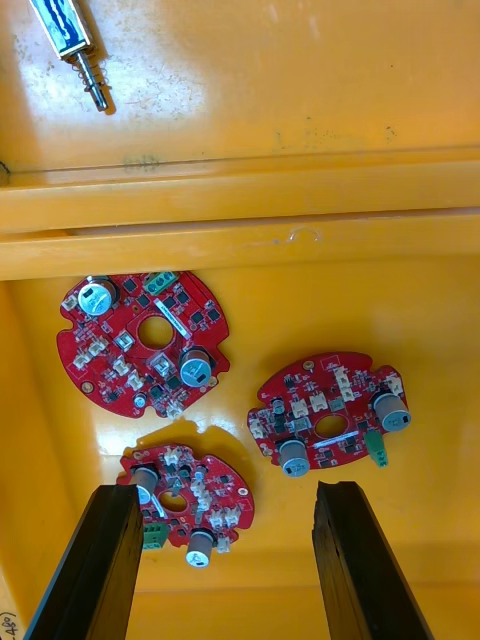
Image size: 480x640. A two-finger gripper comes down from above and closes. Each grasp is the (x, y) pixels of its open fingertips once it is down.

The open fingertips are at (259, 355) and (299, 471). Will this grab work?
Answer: Yes

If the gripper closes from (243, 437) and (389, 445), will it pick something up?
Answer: Yes

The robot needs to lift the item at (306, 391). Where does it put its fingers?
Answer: [[331, 338], [363, 462]]

